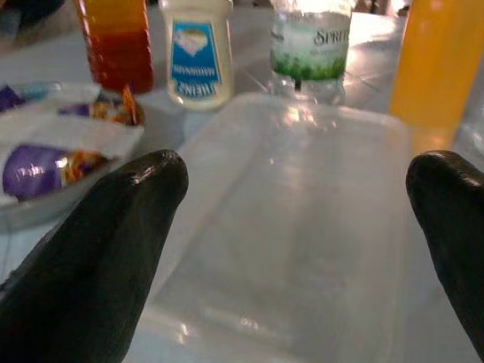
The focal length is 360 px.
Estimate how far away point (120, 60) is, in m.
0.34
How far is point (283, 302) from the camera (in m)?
0.16
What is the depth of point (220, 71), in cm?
31.5
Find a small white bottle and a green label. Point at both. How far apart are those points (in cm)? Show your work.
Small white bottle: at (195, 3), depth ≈ 28.4 cm
Green label: at (309, 43), depth ≈ 26.5 cm
Offset across the image ≈ 9.6 cm
Depth offset = 28.4 - 26.5 = 1.9 cm
Straight-line distance = √(offset across the image² + depth offset²) = √(9.6² + 1.9²) = 9.8 cm
